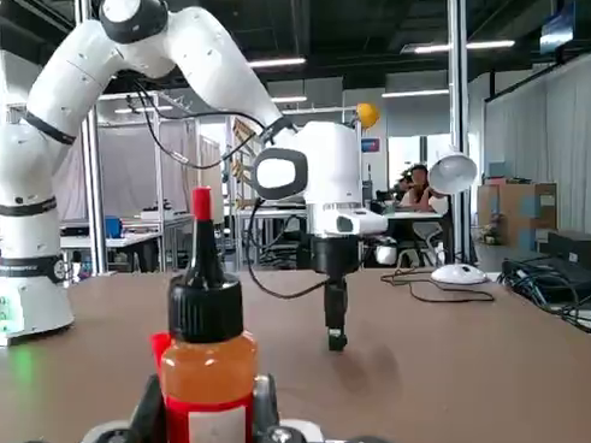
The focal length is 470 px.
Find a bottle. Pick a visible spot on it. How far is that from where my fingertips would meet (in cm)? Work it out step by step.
Where the fingertips would meet: pixel (214, 394), depth ≈ 15.6 cm
Bottle: pixel (210, 358), depth ≈ 12.1 cm
Ahead = object depth - fingertip depth = 12.1 - 15.6 = -3.5 cm
Right of the fingertips ≈ 0.1 cm
Down from the fingertips ≈ -2.1 cm
Distance = √(ahead² + right² + down²) = √((-3.5)² + 0.1² + (-2.1)²) = 4.1 cm
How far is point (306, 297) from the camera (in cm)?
110.8
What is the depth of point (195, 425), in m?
0.122
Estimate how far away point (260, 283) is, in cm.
130.0
